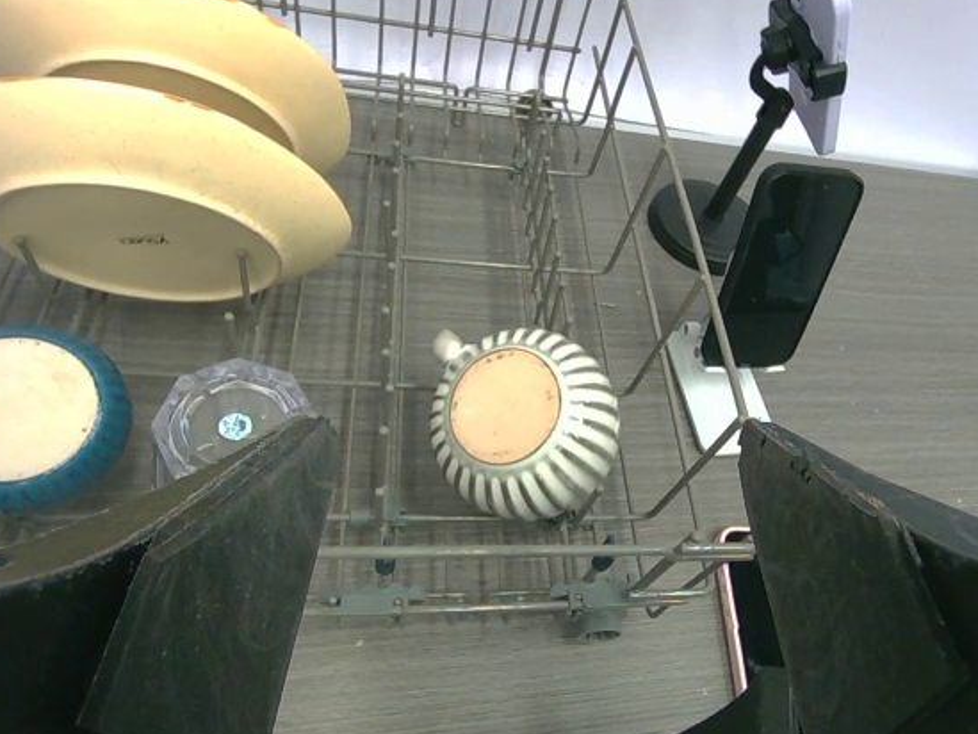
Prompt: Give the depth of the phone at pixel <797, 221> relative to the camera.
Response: The estimated depth of the phone at pixel <797, 221> from the camera is 44.0 cm.

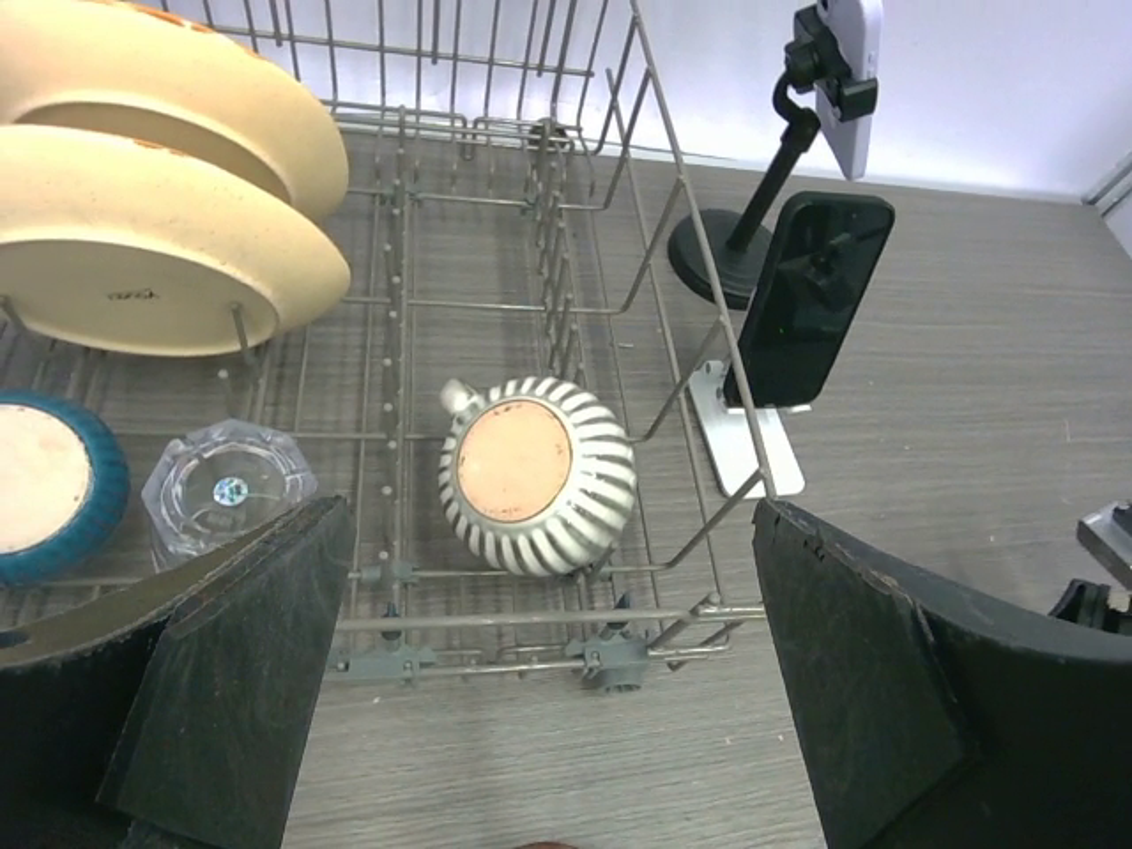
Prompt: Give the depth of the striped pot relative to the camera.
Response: The estimated depth of the striped pot from the camera is 32.2 cm.

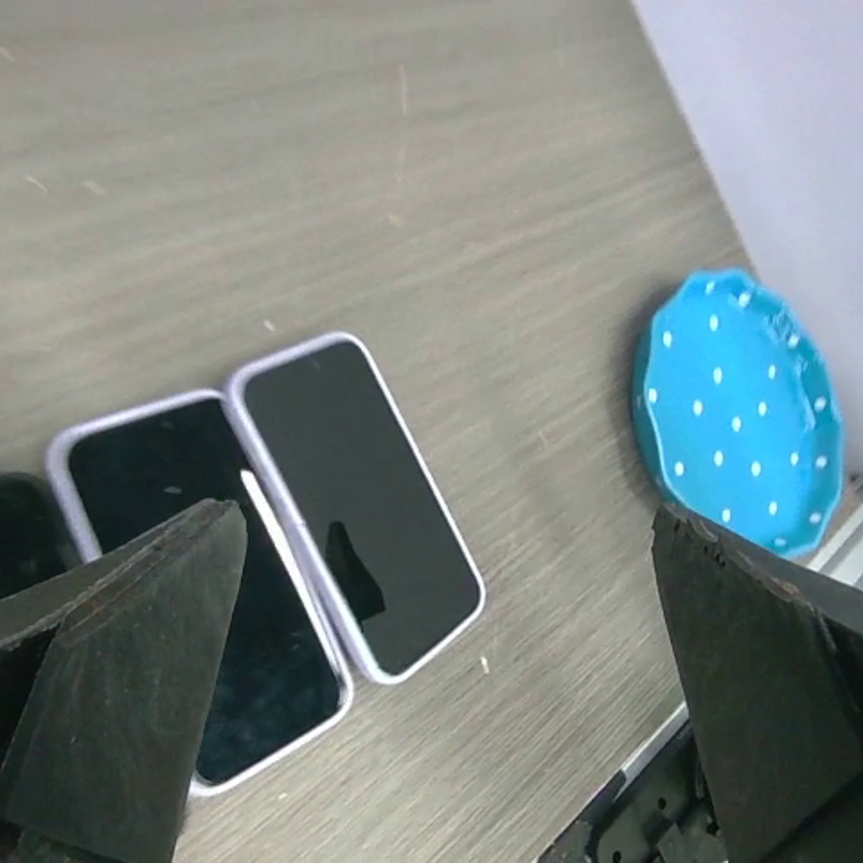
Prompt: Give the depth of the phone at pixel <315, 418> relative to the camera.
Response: The estimated depth of the phone at pixel <315, 418> from the camera is 31.5 cm.

